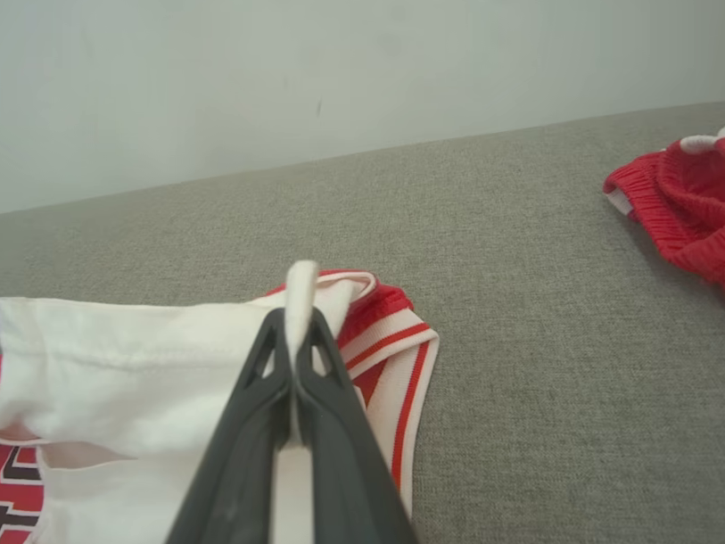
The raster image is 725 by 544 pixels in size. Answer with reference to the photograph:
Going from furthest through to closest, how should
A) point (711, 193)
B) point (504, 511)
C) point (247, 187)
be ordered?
1. point (247, 187)
2. point (711, 193)
3. point (504, 511)

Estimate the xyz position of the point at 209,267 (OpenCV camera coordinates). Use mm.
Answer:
(-98, -3, 270)

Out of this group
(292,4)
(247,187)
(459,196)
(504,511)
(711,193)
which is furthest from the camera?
(292,4)

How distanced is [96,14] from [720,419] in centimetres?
63.8

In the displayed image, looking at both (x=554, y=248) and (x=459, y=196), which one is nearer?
(x=554, y=248)

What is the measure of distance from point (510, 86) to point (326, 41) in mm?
199

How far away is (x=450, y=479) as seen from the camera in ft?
0.50

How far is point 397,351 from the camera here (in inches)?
7.47

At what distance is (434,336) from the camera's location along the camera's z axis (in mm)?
196

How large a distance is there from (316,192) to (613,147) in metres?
0.20

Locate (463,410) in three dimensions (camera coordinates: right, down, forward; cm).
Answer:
(3.8, 5.3, 16.9)

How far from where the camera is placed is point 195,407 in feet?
0.44

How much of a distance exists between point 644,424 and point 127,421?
0.569 ft

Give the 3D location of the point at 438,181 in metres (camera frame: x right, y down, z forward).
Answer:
(0.049, -0.060, 0.307)

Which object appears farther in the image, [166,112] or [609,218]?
[166,112]

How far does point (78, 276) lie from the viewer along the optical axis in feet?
0.96

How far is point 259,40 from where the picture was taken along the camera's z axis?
48.8cm

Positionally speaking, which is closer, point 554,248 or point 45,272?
point 554,248

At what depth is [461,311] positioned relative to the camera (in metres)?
0.21

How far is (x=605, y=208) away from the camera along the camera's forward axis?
249 mm

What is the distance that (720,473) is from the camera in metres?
0.14

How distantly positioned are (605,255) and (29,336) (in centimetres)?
23.9

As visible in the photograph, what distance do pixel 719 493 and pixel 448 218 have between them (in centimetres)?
17.3
